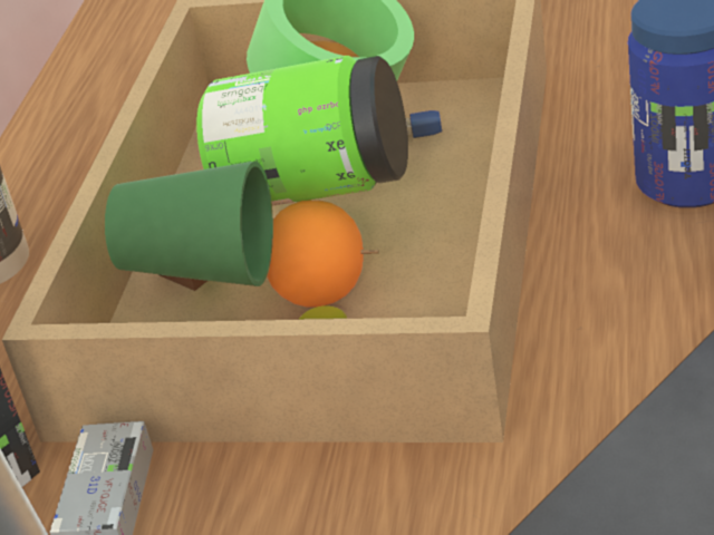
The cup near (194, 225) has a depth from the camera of 82 centimetres.
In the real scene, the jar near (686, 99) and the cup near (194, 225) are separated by 29 centimetres, point to point.
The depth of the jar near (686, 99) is 89 centimetres.
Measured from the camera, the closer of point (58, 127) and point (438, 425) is point (438, 425).
